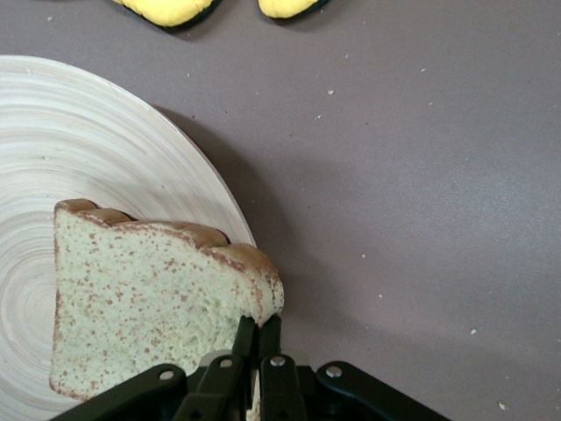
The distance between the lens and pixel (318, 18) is 19.0cm.
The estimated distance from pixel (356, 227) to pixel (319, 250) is 2.5cm.
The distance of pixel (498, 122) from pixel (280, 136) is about 11.8cm.
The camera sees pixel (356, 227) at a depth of 19.6cm.
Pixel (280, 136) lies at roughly 19.9cm from the camera.
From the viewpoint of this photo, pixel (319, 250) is 20.0cm away.
